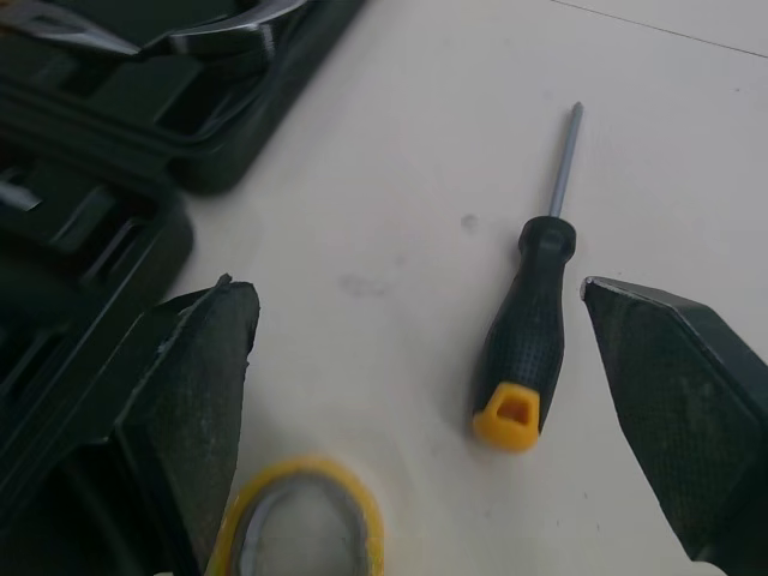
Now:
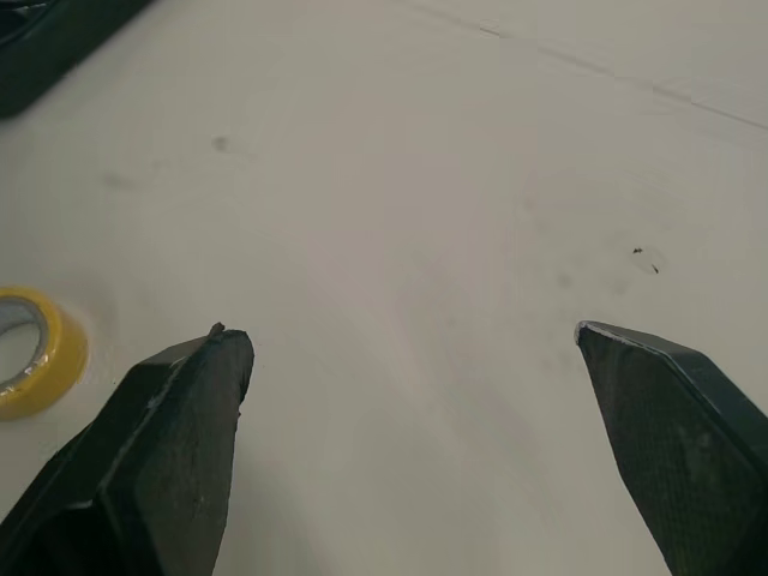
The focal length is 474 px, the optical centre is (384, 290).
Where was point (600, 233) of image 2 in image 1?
out of view
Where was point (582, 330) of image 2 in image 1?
on the gripper
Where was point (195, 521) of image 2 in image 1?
on the gripper
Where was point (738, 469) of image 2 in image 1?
on the gripper
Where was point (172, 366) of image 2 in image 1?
on the gripper
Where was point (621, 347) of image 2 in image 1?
on the gripper
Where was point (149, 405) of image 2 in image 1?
on the gripper
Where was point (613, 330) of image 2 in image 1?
on the gripper
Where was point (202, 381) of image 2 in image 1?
on the gripper
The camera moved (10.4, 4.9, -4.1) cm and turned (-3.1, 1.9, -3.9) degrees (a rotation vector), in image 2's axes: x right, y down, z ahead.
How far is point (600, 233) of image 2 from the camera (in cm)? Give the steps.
Same point in image 1: out of view, so can't triangulate
Estimated depth ≈ 22.4 cm
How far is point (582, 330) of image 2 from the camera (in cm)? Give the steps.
Same point in image 1: it moves with the camera, so can't triangulate
Estimated depth ≈ 10.2 cm
